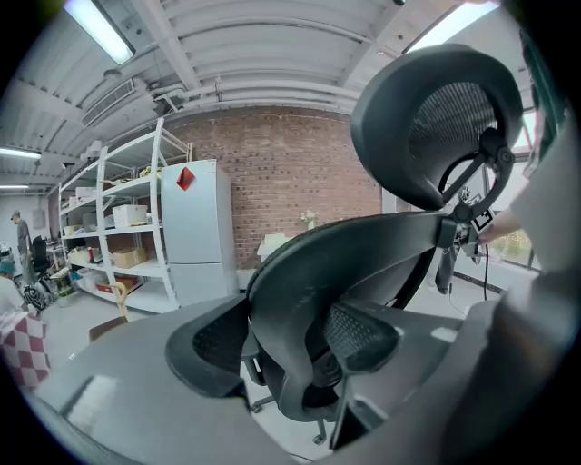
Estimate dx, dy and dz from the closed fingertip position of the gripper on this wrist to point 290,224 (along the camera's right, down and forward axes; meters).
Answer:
(0.015, -0.120, 1.619)

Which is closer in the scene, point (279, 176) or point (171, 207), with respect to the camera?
point (171, 207)

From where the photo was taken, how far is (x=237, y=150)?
151.9cm

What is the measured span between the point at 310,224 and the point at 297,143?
106.7 centimetres

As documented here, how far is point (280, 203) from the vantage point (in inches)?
66.16

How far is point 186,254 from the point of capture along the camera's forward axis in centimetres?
100.6

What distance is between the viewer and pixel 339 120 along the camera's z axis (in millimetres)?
1629

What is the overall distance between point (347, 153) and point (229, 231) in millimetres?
1859

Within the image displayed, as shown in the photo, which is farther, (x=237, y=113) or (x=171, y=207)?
(x=237, y=113)

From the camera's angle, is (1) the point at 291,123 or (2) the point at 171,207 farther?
(1) the point at 291,123

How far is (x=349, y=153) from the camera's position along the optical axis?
1.713 meters

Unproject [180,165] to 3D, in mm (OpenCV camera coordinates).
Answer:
(-884, -528, 890)

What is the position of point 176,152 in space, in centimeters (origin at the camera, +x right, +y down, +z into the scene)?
(-132.9, -93.0, 123.0)

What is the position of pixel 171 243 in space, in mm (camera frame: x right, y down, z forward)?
(-1008, 120, 967)

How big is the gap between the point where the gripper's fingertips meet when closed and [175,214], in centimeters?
126.9

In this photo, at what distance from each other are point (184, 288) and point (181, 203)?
76.6 centimetres

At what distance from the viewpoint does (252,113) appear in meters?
1.470

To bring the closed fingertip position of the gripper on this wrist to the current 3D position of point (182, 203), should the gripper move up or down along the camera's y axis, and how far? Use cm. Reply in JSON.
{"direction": "up", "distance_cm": 26.7}

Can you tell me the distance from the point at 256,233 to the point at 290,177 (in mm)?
823

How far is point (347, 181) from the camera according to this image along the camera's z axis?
5.772ft

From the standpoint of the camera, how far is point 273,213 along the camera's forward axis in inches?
66.27

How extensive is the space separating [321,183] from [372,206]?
2.898 feet

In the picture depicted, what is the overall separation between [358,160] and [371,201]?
0.638 meters

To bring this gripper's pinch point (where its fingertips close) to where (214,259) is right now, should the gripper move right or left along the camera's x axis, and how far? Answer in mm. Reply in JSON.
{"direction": "left", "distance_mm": 626}

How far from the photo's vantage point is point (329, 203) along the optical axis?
176.5 cm
